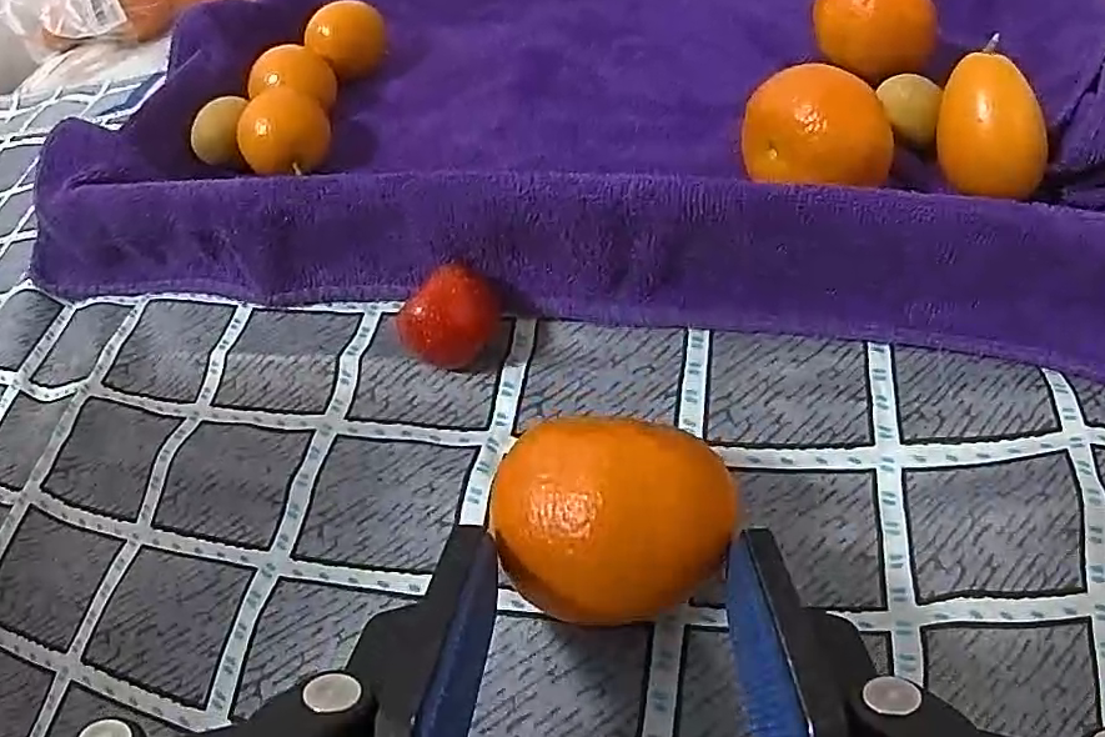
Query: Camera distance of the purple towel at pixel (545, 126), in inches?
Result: about 9.4 inches
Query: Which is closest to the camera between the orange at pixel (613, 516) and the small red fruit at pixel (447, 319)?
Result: the orange
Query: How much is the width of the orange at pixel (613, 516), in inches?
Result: about 1.6 inches
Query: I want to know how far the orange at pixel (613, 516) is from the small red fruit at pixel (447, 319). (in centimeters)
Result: about 7.3 centimeters
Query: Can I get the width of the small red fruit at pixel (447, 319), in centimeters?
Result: about 2.0 centimeters
